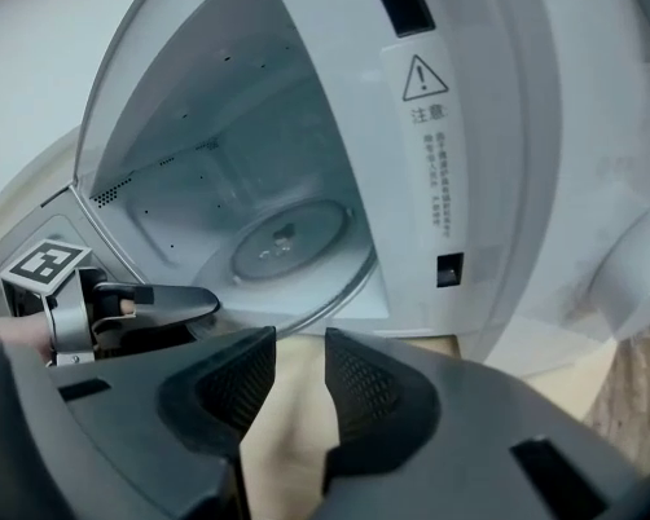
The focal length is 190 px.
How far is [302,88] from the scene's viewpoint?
0.221m

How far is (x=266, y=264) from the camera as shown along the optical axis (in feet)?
0.729

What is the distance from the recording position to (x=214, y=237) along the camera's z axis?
0.319m

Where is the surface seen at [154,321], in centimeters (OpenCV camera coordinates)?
(-13.3, 5.4, 12.1)

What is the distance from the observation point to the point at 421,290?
101mm

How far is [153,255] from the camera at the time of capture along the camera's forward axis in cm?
22.5

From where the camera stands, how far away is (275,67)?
0.510ft

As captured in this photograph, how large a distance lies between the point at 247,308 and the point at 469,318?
0.569ft

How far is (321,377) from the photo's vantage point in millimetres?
157

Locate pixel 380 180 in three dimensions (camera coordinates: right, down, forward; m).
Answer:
(0.021, -0.029, 0.069)

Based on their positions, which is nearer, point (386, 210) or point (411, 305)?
point (386, 210)

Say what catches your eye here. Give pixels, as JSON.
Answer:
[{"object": "warning label", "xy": [439, 141]}]

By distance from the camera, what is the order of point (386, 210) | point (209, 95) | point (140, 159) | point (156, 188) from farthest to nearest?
point (156, 188), point (140, 159), point (209, 95), point (386, 210)

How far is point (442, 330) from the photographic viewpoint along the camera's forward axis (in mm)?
119

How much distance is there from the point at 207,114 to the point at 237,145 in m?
0.124

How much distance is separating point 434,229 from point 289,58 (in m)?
0.230

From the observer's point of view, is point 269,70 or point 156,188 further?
point 156,188

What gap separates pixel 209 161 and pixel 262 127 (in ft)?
0.408
